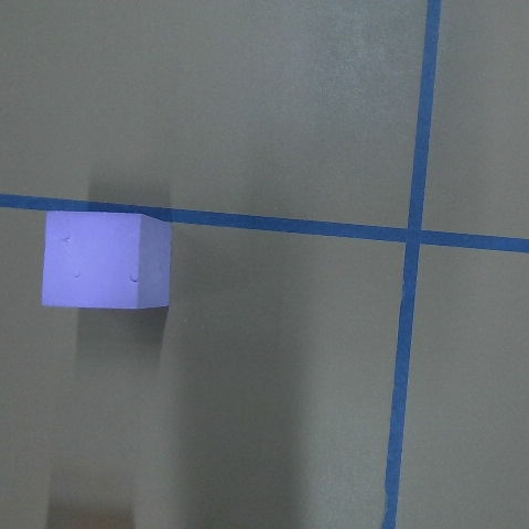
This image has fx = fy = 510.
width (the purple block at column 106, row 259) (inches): 3.2
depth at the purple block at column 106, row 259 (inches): 12.5
